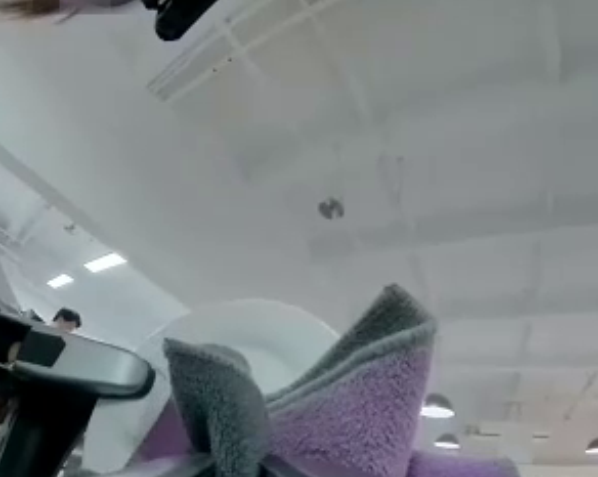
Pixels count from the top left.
Operator: Which is the more distant of the surface at (248,244) and the surface at (130,87)?
Robot: surface at (248,244)
Operator: Say the depth of the surface at (209,78). In m, please. A rough figure will do.
Robot: 2.5
Operator: How far does the camera sit from the surface at (99,72)? In m, please. A rough figure will do.
Robot: 2.0
Operator: What's the range from the camera to the surface at (181,146)? In m, please. A rough figure will do.
Robot: 2.6
Operator: What's the camera depth reading for the surface at (160,172)? In m, please. A rough figure will do.
Robot: 2.4
Operator: Work out how far the surface at (209,78) is from the surface at (130,87). In m, please. A rough figure will do.
Robot: 0.6
